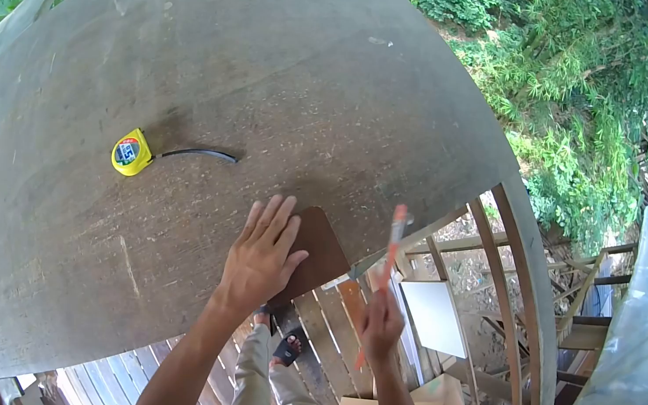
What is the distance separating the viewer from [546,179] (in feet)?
14.15

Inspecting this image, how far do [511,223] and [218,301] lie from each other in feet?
2.32

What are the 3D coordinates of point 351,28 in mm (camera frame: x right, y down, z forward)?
(68, -396, 521)

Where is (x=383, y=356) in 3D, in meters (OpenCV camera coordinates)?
(0.088, 0.217, 0.330)

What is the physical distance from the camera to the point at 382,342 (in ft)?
1.09

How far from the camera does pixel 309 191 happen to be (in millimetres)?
417

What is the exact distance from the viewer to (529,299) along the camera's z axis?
567mm

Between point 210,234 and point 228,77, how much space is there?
28.5cm

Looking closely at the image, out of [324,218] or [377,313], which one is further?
[324,218]

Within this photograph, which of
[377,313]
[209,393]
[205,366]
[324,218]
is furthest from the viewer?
[209,393]

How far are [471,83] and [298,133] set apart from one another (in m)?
0.47

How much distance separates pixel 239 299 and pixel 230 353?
95.6cm

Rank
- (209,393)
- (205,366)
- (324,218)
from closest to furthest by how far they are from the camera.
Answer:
(205,366) → (324,218) → (209,393)

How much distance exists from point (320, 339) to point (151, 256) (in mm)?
944

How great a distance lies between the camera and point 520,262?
0.59 meters

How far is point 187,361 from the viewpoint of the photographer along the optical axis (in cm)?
24.7

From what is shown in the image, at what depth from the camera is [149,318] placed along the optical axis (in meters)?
0.32

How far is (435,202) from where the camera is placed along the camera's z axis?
45.5 centimetres

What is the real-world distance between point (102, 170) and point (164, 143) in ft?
0.44

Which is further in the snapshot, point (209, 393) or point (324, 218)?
point (209, 393)

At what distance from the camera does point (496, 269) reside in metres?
0.70

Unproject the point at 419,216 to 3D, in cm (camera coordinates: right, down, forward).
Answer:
(16.3, 2.3, 44.0)
